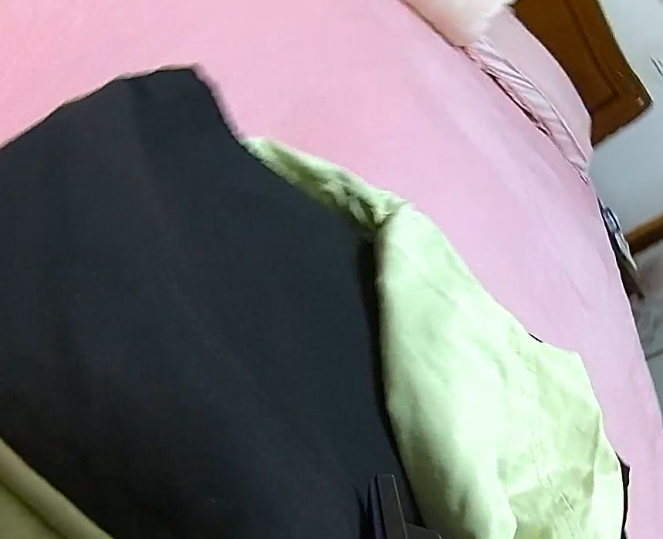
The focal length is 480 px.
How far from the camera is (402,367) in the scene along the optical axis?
179mm

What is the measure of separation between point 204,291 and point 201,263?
11mm

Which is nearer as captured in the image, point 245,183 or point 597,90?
point 245,183

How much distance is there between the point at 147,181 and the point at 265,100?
0.173 m

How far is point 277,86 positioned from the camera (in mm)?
330

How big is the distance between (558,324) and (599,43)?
1.436m

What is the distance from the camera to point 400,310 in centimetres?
19.6

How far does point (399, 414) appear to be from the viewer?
0.556 feet

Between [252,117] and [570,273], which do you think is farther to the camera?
[570,273]

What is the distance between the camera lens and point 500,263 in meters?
0.435

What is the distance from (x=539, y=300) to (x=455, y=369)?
0.324 metres

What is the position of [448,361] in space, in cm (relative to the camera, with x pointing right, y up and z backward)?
(4.8, -3.7, -18.9)

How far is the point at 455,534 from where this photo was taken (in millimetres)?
137

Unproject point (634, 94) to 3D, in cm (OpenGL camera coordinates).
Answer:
(111.5, 73.0, -145.3)

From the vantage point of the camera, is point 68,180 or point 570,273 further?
point 570,273

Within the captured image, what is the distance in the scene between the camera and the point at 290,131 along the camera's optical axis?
305 millimetres

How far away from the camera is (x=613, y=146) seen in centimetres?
166.7
